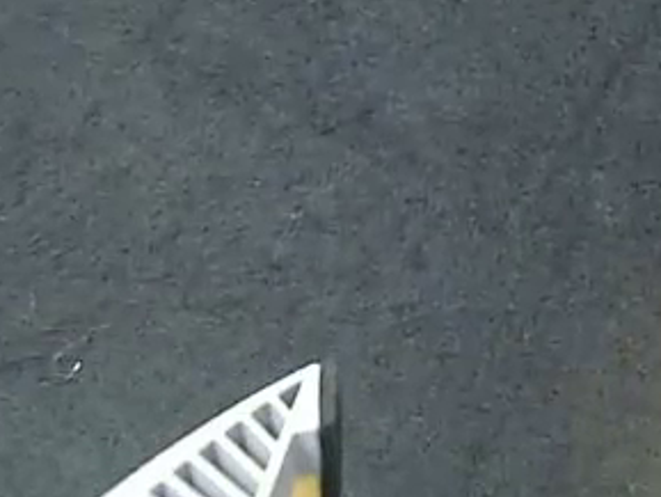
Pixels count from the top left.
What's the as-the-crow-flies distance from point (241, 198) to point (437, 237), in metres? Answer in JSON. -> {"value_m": 0.049}
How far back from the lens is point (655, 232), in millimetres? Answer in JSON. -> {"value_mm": 256}
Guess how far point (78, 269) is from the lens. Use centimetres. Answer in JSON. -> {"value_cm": 24.6}
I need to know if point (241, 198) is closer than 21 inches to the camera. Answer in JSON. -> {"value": true}
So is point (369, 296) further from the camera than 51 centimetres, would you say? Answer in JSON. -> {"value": false}
